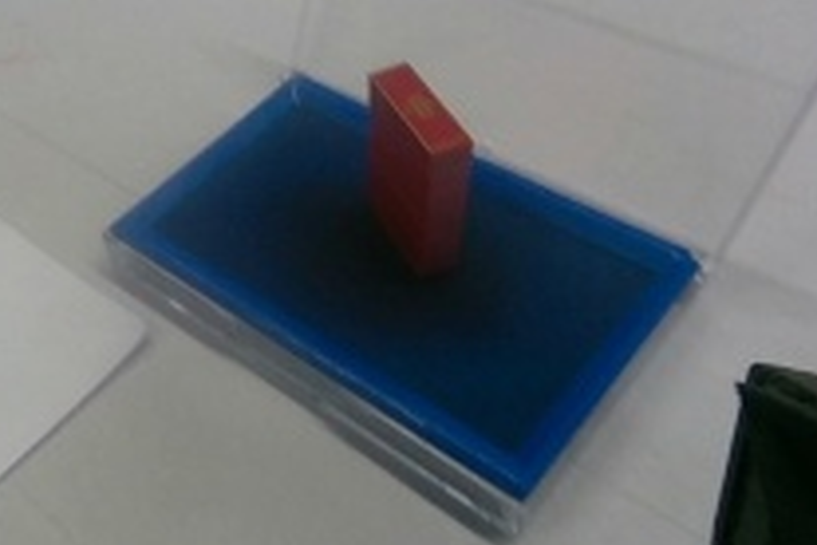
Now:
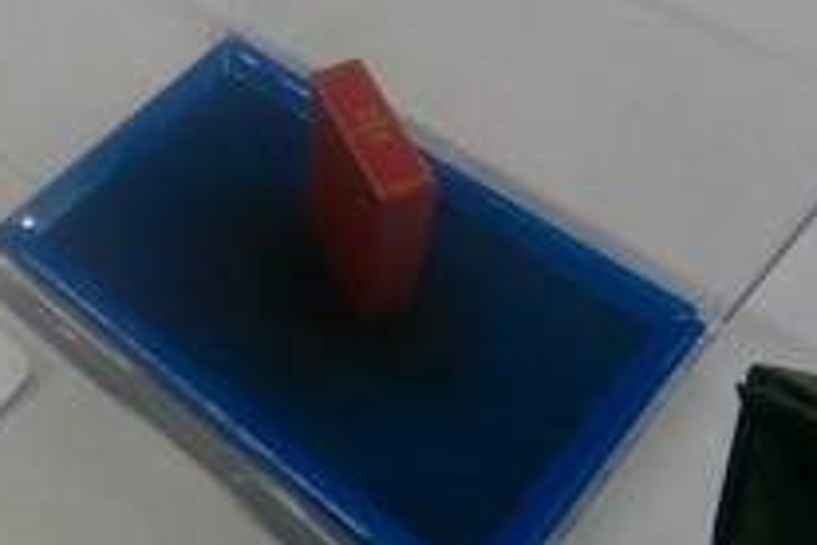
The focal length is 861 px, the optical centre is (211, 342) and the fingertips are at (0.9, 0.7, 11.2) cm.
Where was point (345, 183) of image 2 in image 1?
[400, 155]
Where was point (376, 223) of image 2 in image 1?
[427, 179]
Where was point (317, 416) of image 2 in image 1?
[385, 344]
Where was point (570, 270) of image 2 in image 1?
[584, 230]
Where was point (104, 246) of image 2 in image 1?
[204, 232]
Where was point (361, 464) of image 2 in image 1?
[422, 377]
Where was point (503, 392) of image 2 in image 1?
[536, 322]
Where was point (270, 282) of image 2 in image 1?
[340, 251]
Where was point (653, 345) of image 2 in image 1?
[658, 285]
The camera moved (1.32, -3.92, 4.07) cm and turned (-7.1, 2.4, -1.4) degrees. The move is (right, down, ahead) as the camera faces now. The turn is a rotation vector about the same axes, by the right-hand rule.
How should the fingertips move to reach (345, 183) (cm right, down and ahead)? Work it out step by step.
Same point in image 1: (400, 155)
Lens distortion: small
With the camera's turn undone = (400, 155) rotated by (7.1, -2.4, 1.4) degrees = (374, 46)
Disparity in y = 46 - 183 = -137 px
Pixels from centre = 46 - 342 = -296 px
Depth = (focal length * move down - pixels from centre * move ahead) / disparity = (861 * (-3.92) - (-296) * 4.07) / (-137) = (-3375.12 - (-1204.72)) / (-137) = -2170.4 / (-137) = 15.8 cm
Right of the camera = (x - centre x) * depth / focal length = (345 - 211) * 15.8 / 861 = 2.5 cm
Down from the camera = (y - centre y) * depth / focal length = (183 - 342) * 15.8 / 861 = -2.9 cm
From the fingertips = (right, down, depth) - fingertips = (2.5, -2.9, 15.8) - (0.9, 0.7, 11.2) = (1.6, -3.6, 4.6) cm
Between the fingers? no
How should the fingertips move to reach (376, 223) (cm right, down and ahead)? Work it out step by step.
Same point in image 1: (427, 179)
Lens distortion: small
With the camera's turn undone = (427, 179) rotated by (7.1, -2.4, 1.4) degrees = (400, 73)
Disparity in y = 73 - 223 = -150 px
Pixels from centre = 73 - 342 = -269 px
Depth = (focal length * move down - pixels from centre * move ahead) / disparity = (861 * (-3.92) - (-269) * 4.07) / (-150) = (-3375.12 - (-1094.83)) / (-150) = -2280.29 / (-150) = 15.2 cm
Right of the camera = (x - centre x) * depth / focal length = (376 - 211) * 15.2 / 861 = 2.9 cm
Down from the camera = (y - centre y) * depth / focal length = (223 - 342) * 15.2 / 861 = -2.1 cm
From the fingertips = (right, down, depth) - fingertips = (2.9, -2.1, 15.2) - (0.9, 0.7, 11.2) = (2.0, -2.8, 4.0) cm
Between the fingers? no
